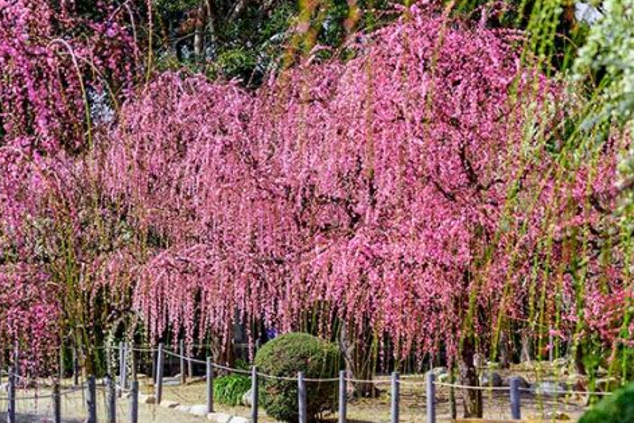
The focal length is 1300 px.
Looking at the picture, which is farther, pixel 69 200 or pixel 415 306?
pixel 415 306

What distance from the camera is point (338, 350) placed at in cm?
1605

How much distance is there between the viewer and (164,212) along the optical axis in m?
17.4

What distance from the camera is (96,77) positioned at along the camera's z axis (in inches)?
396

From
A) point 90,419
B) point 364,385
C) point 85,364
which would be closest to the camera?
point 85,364

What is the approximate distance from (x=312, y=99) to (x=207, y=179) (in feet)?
5.37

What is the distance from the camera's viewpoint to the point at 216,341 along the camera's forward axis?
20781 mm

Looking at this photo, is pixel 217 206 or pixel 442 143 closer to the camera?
pixel 442 143

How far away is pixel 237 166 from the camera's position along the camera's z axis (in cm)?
1511

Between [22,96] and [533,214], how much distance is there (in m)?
4.38

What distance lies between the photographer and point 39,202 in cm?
979

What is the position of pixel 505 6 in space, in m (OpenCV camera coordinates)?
(1.01, -1.10, 6.97)

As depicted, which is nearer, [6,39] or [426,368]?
[6,39]

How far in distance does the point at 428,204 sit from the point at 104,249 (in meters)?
2.89

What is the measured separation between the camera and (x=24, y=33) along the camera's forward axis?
9592 mm

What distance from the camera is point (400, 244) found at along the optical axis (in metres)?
11.9

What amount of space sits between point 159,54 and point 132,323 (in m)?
8.25

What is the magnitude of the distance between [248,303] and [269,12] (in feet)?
34.7

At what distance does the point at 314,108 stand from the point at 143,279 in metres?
2.94

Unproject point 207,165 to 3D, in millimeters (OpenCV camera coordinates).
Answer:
(-1339, -570, 15963)

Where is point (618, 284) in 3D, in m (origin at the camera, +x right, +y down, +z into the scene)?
(2.68, 0.65, 11.50)

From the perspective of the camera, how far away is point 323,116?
14.7m

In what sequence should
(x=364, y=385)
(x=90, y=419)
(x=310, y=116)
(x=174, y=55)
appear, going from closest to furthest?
(x=90, y=419) → (x=310, y=116) → (x=364, y=385) → (x=174, y=55)
